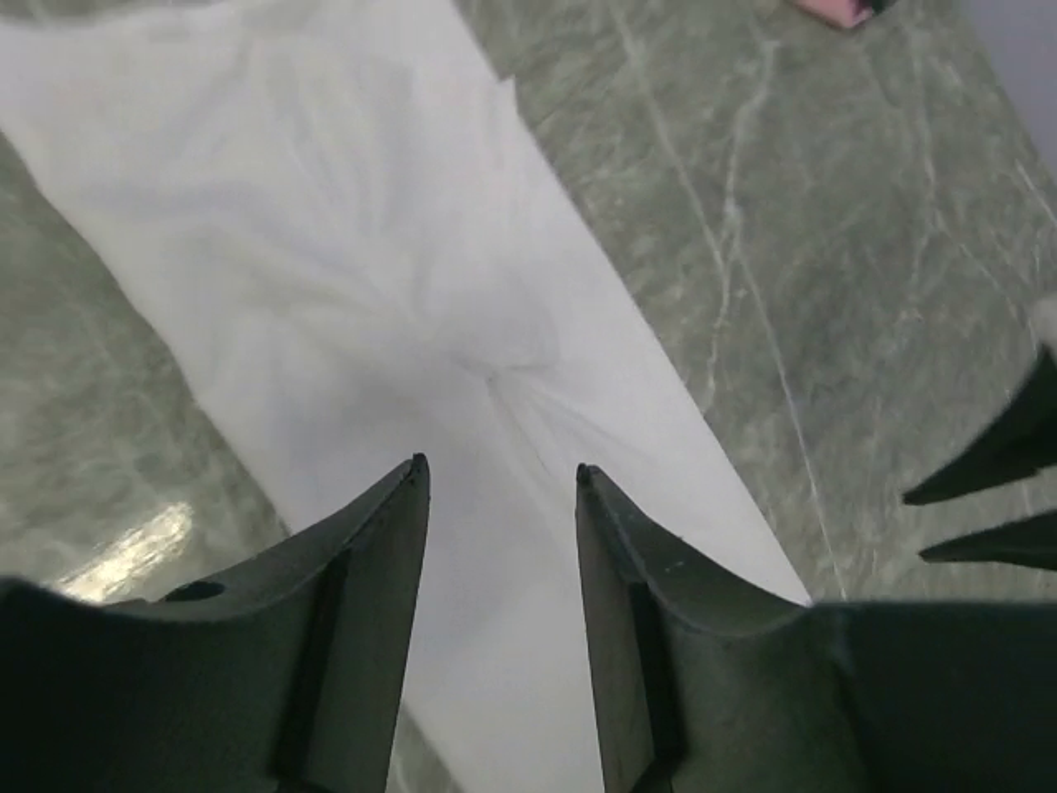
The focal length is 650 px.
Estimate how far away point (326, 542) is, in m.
0.094
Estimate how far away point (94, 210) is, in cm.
26.9
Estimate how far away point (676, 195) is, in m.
0.400
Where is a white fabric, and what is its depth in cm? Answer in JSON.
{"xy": [309, 185], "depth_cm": 30.6}
